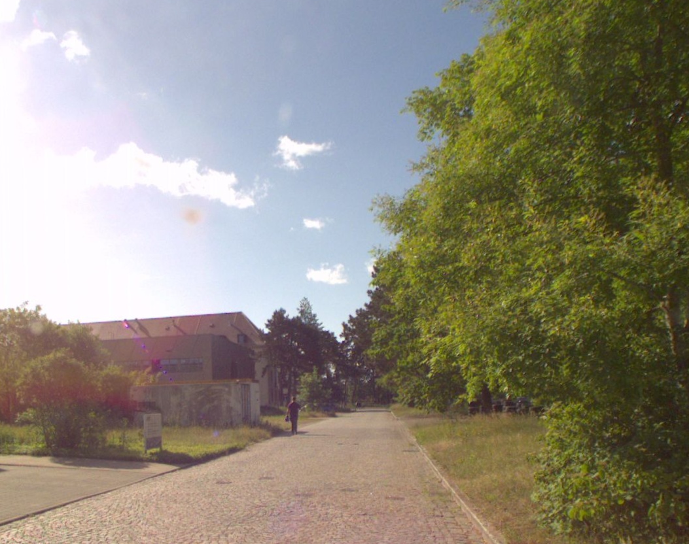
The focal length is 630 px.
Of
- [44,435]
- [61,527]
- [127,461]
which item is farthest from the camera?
[44,435]

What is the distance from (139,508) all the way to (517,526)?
4.77 m

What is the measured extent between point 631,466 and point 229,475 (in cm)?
870

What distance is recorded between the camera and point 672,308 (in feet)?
27.2

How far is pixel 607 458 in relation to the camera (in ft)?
20.9

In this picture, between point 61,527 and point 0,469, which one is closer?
point 61,527

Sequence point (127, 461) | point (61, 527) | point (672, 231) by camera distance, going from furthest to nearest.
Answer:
1. point (127, 461)
2. point (61, 527)
3. point (672, 231)

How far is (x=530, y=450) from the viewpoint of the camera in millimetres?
8366

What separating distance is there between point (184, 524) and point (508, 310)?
437 centimetres

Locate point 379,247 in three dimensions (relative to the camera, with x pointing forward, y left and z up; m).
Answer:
(7.81, -0.31, 0.25)

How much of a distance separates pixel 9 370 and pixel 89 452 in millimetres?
16513

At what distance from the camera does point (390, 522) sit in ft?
25.8

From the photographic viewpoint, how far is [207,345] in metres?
76.3

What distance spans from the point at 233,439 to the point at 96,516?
1533 centimetres

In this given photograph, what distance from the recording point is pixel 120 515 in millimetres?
7611

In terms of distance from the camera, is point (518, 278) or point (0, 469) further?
point (0, 469)

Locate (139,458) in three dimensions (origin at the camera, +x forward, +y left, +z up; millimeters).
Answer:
(15710, 5432, -4816)

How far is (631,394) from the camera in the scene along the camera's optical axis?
7.19 metres

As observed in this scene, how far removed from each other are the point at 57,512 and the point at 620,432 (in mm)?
7088

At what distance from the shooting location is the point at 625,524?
250 inches

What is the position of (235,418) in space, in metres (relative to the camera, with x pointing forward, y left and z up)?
(30.53, 5.42, -7.00)

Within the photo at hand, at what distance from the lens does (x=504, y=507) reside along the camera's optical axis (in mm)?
8167

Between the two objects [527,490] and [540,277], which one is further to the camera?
[527,490]
